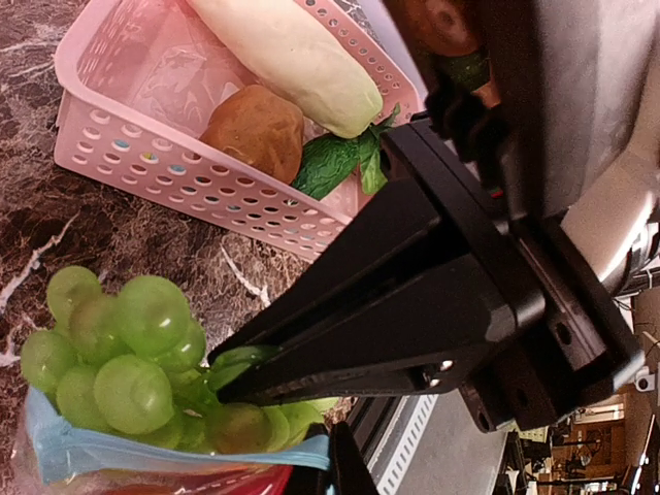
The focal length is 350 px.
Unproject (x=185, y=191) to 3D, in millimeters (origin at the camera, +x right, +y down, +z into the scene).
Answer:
(-72, -30, 177)

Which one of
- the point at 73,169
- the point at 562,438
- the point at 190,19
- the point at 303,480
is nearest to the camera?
the point at 303,480

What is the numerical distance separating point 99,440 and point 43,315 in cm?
10.2

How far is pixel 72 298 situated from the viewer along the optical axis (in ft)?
0.275

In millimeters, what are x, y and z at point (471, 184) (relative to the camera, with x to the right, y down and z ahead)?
(41, -18, 89)

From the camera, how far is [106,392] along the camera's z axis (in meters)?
0.067

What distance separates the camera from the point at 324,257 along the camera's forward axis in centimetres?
9.5

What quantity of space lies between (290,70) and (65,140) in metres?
0.161

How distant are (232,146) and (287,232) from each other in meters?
0.066

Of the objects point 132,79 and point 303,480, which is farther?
point 132,79

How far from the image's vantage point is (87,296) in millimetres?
85

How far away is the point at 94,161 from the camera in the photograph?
0.480ft

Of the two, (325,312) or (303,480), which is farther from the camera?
(325,312)

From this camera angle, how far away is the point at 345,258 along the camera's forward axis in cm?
9.2

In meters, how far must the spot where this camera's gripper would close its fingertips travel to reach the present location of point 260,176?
0.110

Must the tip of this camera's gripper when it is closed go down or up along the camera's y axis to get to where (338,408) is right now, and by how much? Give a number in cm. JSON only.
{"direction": "down", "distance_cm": 8.0}

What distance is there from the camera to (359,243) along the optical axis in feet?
0.300

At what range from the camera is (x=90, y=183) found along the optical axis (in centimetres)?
16.7

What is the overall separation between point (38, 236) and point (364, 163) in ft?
0.855

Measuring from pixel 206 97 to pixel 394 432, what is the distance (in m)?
0.350

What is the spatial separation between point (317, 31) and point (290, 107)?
0.075 meters

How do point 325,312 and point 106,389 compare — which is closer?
point 106,389

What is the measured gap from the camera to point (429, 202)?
0.088m

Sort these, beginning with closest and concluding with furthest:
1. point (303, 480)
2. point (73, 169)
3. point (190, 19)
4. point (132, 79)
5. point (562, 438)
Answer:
point (303, 480)
point (73, 169)
point (132, 79)
point (190, 19)
point (562, 438)

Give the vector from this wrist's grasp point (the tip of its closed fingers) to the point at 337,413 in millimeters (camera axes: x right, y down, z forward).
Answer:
(11, 83, 181)

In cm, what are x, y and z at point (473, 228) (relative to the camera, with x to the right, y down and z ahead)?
(3.8, -0.5, 8.1)

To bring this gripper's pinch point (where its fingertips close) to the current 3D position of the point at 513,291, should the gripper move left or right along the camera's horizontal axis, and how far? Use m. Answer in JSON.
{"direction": "right", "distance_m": 0.041}
